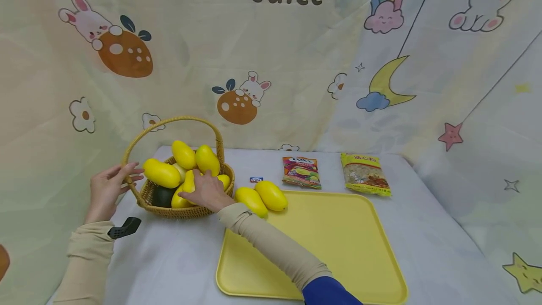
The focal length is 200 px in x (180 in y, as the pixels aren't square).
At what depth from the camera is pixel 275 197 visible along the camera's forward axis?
0.574 meters

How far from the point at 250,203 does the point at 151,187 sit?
0.966 ft

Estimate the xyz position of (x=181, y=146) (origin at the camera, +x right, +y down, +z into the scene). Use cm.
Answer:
(-27.1, -1.8, 61.1)

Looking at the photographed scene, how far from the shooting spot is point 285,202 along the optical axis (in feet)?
1.875

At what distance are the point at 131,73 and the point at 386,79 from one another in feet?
2.475

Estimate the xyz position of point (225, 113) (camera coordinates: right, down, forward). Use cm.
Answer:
(-15.2, -14.6, 67.9)

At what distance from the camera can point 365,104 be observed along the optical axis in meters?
0.665

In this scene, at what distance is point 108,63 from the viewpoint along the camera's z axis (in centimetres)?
53.5

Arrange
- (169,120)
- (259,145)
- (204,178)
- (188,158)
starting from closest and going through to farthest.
(169,120), (204,178), (188,158), (259,145)

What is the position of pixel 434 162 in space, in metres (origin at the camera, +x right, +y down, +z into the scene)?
(0.571, 0.039, 0.685)

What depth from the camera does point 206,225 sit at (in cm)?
53.8

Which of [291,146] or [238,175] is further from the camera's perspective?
[291,146]

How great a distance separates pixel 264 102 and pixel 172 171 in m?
0.357

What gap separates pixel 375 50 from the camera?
548 mm

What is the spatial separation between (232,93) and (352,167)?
0.495 m

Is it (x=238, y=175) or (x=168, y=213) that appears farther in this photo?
(x=238, y=175)

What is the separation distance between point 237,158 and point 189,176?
10.99 inches

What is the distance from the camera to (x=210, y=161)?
578mm

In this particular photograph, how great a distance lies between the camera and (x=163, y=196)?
0.547 meters

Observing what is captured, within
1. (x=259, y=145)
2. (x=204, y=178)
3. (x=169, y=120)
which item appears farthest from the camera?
(x=259, y=145)

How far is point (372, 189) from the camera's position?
629 mm

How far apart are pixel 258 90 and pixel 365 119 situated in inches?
15.62
